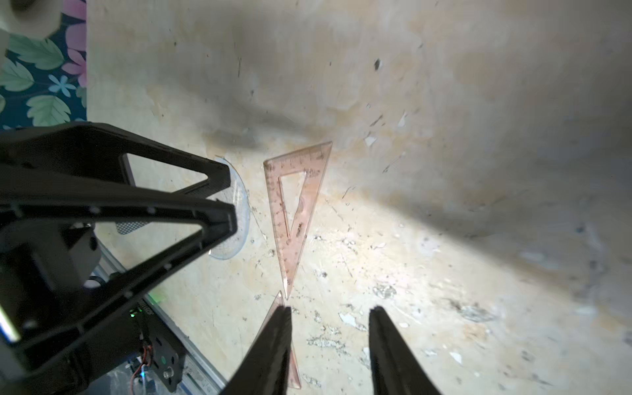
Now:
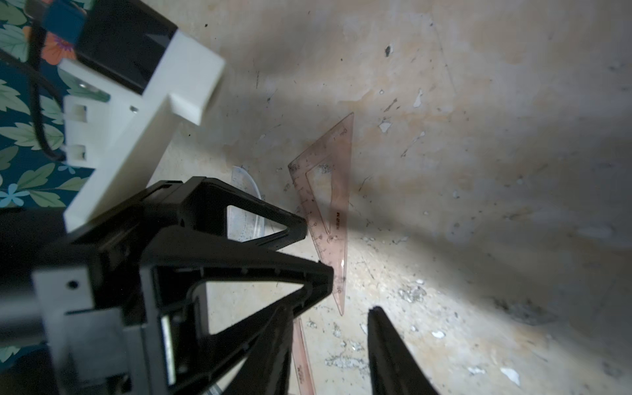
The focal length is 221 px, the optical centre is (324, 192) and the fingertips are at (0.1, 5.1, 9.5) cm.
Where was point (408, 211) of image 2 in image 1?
[386, 221]
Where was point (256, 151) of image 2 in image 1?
[239, 144]
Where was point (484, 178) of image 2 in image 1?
[453, 201]
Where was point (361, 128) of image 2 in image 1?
[347, 139]
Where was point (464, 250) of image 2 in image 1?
[431, 260]
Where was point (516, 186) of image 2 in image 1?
[478, 211]
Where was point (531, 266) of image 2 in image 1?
[482, 277]
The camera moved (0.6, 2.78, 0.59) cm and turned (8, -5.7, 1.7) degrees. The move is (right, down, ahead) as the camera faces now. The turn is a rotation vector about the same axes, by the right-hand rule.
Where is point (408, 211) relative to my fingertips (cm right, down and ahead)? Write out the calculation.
Same point in image 1: (386, 221)
Lens distortion: small
With the camera's turn undone = (386, 221) rotated by (-8, 5.7, -1.7) degrees = (414, 252)
Shift in y = 252 − 211 = 41 px
Pixels from centre = 252 − 192 = 60 px
Depth = (focal length × move down − pixels from centre × move ahead) / shift = (221 × 2.78 − 60 × 0.59) / 41 = (614.38 − 35.4) / 41 = 578.98 / 41 = 14.1 cm
Right of the camera = (x − centre x) × depth / focal length = (408 − 324) × 14.1 / 221 = 5.4 cm
Down from the camera = (y − centre y) × depth / focal length = (211 − 192) × 14.1 / 221 = 1.2 cm
From the fingertips = (right, down, depth) − fingertips = (5.4, 1.2, 14.1) − (0.1, 5.1, 9.5) = (5.3, -3.9, 4.6) cm
Would the fingertips close on that exact spot? no
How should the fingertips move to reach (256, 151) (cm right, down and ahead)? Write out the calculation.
Same point in image 1: (239, 144)
Lens distortion: small
With the camera's turn undone = (239, 144) rotated by (-8, 5.7, -1.7) degrees = (264, 179)
Shift in y = 179 − 151 = 28 px
Pixels from centre = 179 − 192 = -13 px
Depth = (focal length × move down − pixels from centre × move ahead) / shift = (221 × 2.78 − (-13) × 0.59) / 28 = (614.38 − (-7.67)) / 28 = 622.05 / 28 = 22.2 cm
Right of the camera ≈ -6.9 cm
Down from the camera ≈ -3.9 cm
From the fingertips = (right, down, depth) − fingertips = (-6.9, -3.9, 22.2) − (0.1, 5.1, 9.5) = (-7.0, -9.0, 12.7) cm
Would the fingertips close on that exact spot? no
